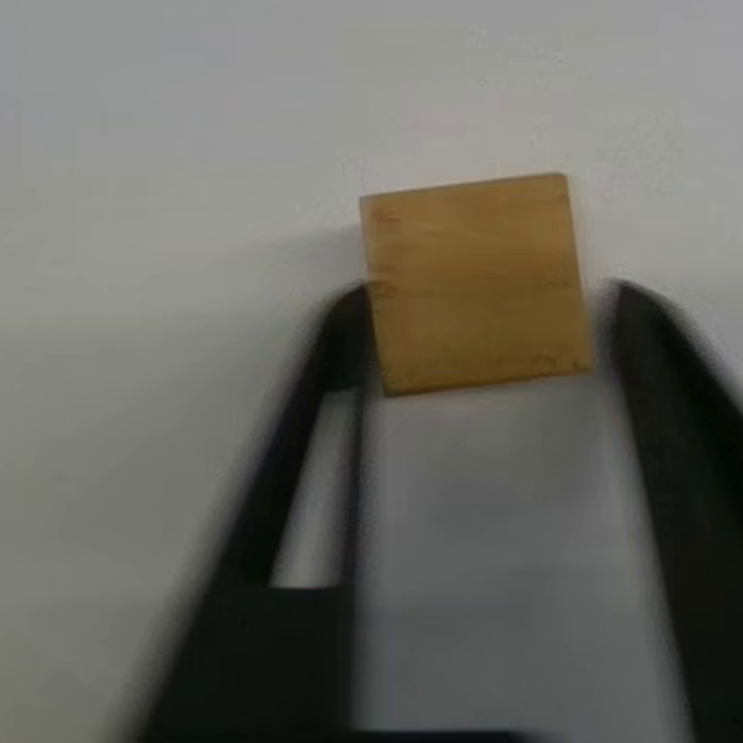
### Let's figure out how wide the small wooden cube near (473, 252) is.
That'd be about 2.8cm.

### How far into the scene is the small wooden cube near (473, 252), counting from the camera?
Approximately 11.7cm.

